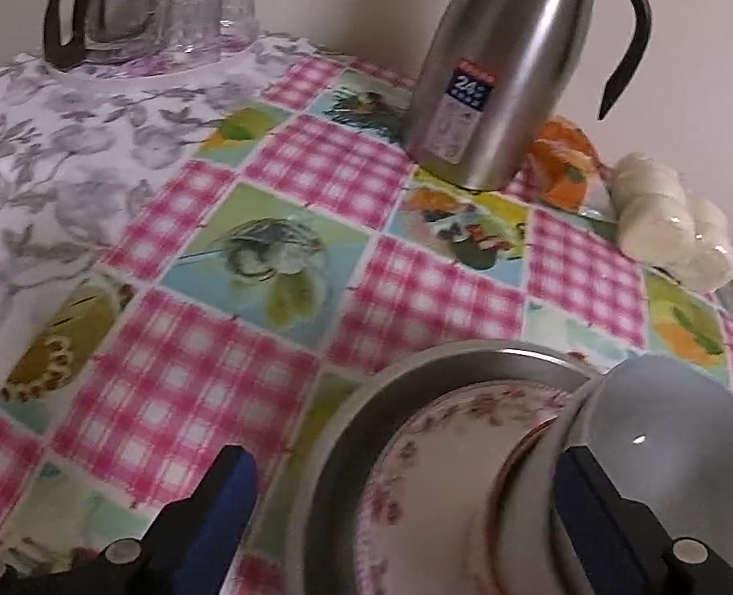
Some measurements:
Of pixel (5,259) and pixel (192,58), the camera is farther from pixel (192,58).
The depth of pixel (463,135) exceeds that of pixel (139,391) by 15.1 cm.
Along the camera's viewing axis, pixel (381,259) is 36.1 cm out.
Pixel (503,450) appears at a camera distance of 25.3 cm.
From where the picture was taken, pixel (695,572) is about 5.9 cm away.
